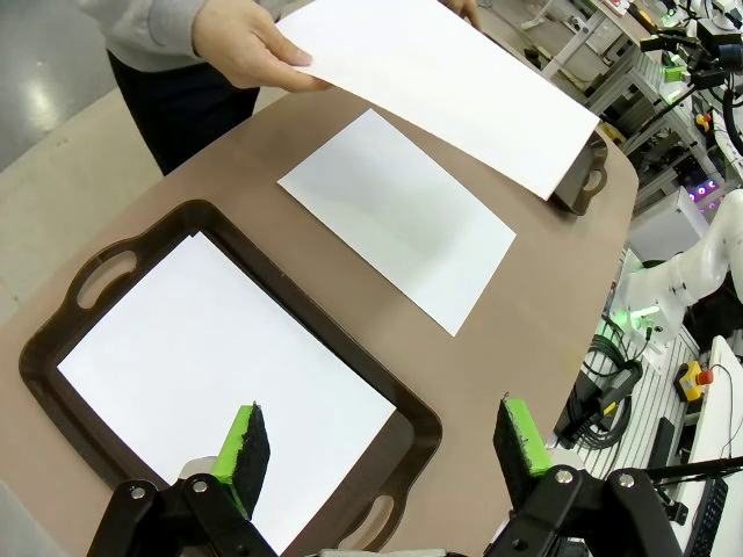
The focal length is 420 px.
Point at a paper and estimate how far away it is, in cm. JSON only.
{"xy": [369, 185], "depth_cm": 55.1}
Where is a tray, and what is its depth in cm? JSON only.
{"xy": [398, 453], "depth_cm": 43.5}
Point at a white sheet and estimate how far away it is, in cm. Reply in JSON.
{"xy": [197, 345], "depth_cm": 40.2}
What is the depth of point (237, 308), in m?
0.430
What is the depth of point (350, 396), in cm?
43.9
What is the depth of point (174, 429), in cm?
36.4
